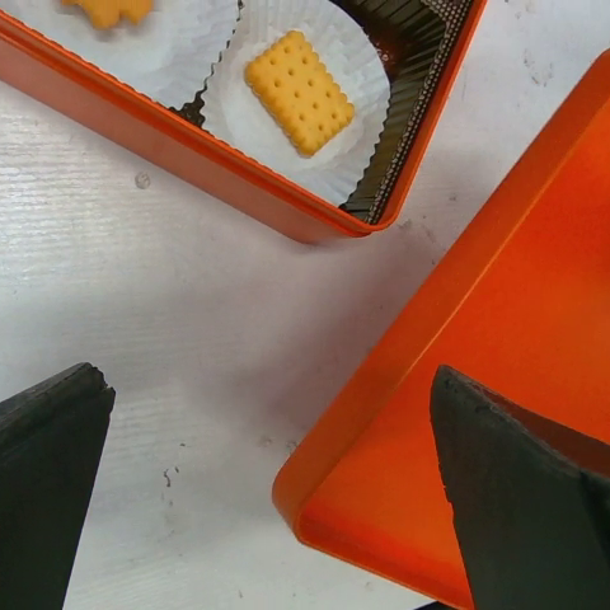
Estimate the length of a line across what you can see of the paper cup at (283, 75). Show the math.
Actual span ≈ 7.6 cm
Opposite edges: (231, 45), (381, 131)
Span in the image = √((381 − 231)² + (131 − 45)²) = 173 px
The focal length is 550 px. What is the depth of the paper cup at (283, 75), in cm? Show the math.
Distance = focal length × actual span ÷ span in the image = 550 × 7.6 ÷ 173 = 24.2 cm
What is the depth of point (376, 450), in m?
0.192
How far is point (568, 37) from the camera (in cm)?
32.2
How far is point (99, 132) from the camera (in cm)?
22.1
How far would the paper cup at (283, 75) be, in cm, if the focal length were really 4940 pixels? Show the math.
Distance = focal length × actual span ÷ span in the image = 4940 × 7.6 ÷ 173 = 217.0 cm
